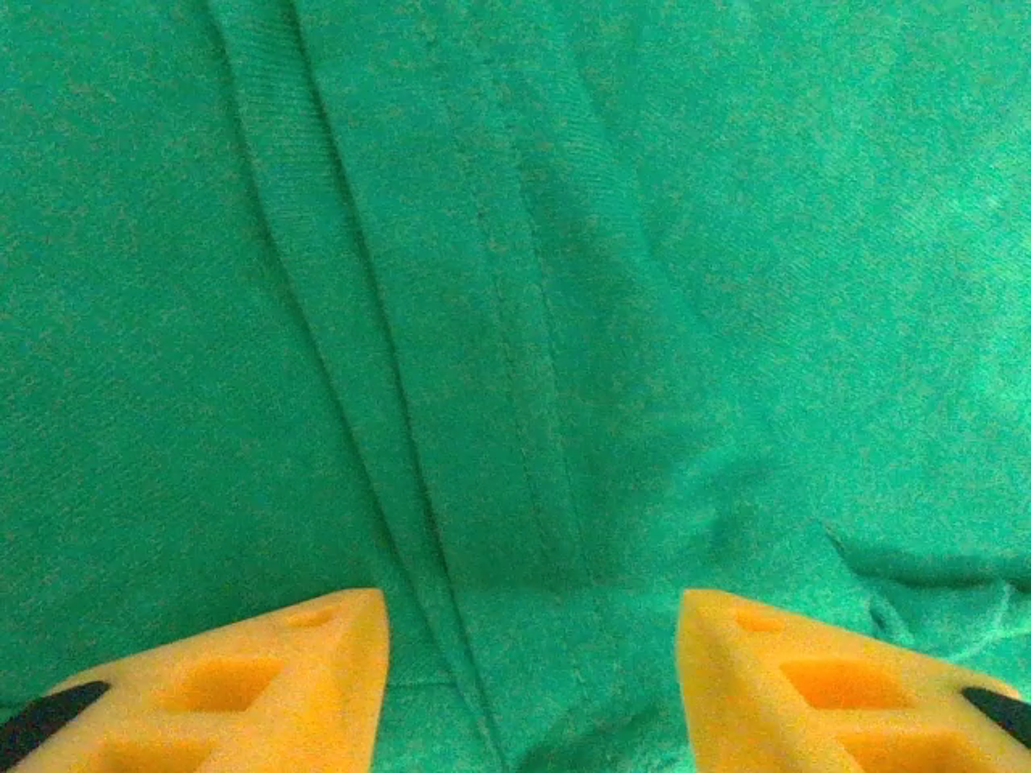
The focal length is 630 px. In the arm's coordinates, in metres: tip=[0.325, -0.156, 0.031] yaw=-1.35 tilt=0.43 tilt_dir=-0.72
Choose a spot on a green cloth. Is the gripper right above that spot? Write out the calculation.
Green cloth: pixel (535, 318)
Where the gripper would land: (512, 595)
Offset right in the image ≈ 0.004 m
Offset up in the image ≈ 0.044 m
Image right, in the arm's axes = (cos(yaw), sin(yaw)) = (cos(-1.35), sin(-1.35)) = (0.219, -0.976)
Image up, in the arm's axes = (-sin(yaw), cos(yaw)) = (0.976, 0.219)
Move = offset right × image right + offset up × image up = 0.004 × (0.219, -0.976) + 0.044 × (0.976, 0.219) = (0.044, 0.006) m
Goal = tip + move = (0.325, -0.156) + (0.044, 0.006) = (0.369, -0.150) m
Distance to move = √(0.044² + 0.006²) = 0.044 m
Lined up (within 0.02 m)? 0.044 ≥ 0.02, so no
